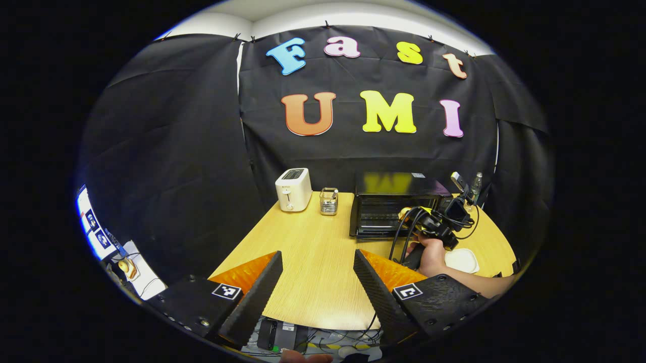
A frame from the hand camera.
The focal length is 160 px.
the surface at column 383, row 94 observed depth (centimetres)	74
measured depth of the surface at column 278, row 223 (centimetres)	61
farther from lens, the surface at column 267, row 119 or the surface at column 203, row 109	surface at column 267, row 119
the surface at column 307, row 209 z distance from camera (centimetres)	71
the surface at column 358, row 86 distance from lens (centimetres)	74
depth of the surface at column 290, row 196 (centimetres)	66
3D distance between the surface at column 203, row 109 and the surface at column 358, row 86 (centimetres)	81
